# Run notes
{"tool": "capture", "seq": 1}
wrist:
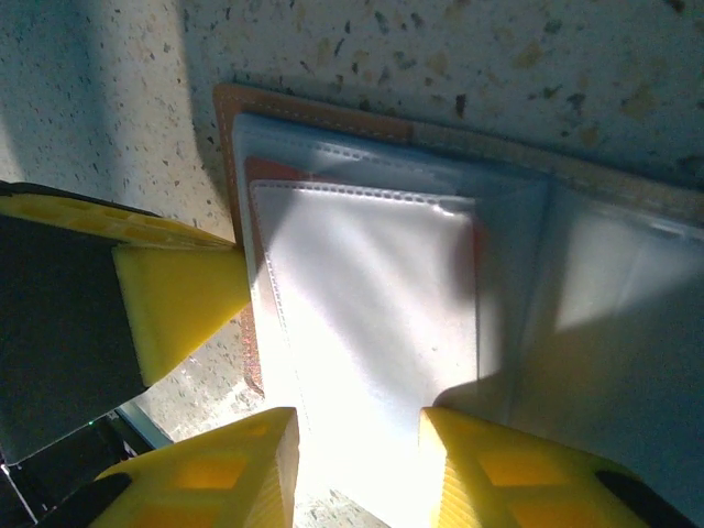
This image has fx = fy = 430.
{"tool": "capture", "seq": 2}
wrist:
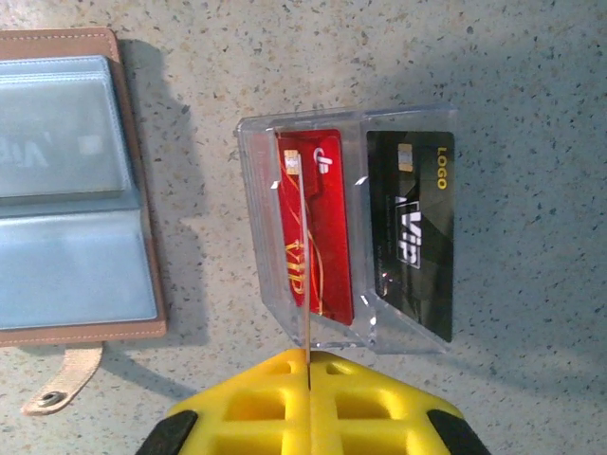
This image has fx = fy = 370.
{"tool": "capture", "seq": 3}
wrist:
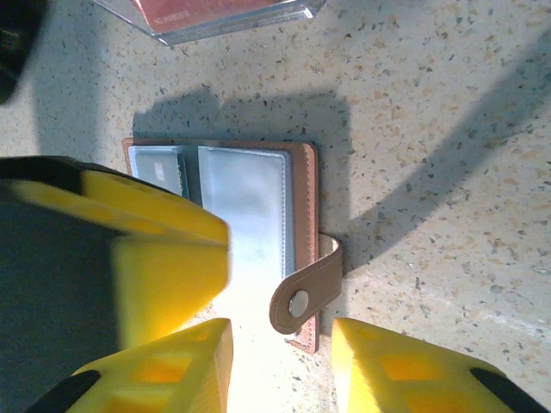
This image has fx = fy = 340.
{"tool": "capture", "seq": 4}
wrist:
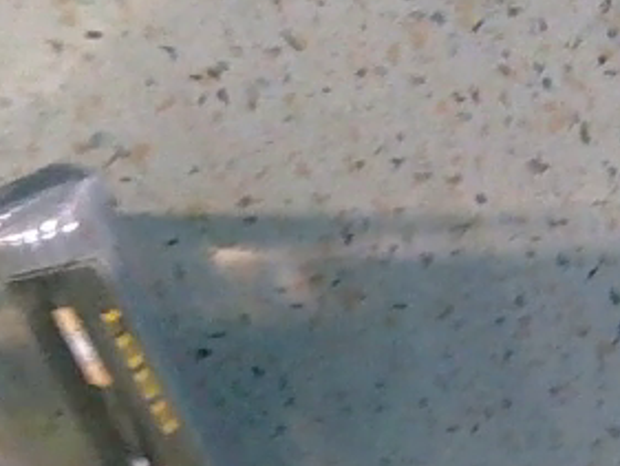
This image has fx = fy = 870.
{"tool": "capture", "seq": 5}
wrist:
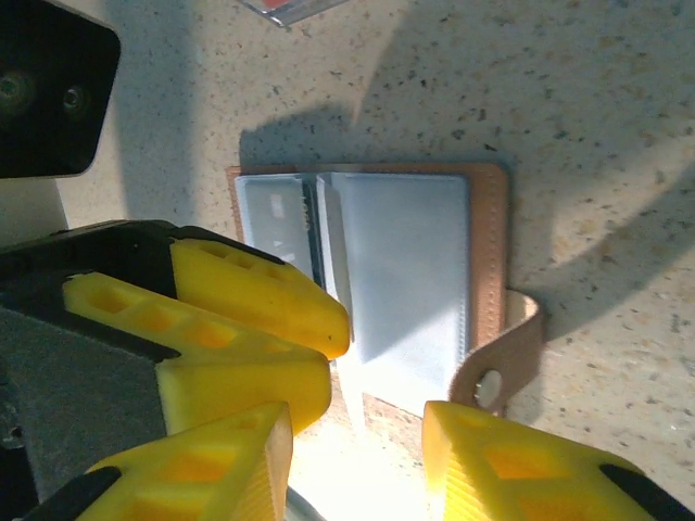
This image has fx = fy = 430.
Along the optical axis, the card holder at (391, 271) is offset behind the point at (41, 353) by 79 millimeters.
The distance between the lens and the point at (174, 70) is 257 millimeters.
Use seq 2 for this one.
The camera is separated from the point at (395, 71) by 182 millimeters.
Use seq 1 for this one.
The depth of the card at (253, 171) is 97 millimeters.
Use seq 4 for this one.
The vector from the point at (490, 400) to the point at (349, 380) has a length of 30 millimeters.
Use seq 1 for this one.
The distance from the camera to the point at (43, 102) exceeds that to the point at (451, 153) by 115 millimeters.
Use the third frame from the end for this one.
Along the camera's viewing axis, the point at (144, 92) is 213 millimeters out.
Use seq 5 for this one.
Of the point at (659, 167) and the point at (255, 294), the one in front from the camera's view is the point at (659, 167).
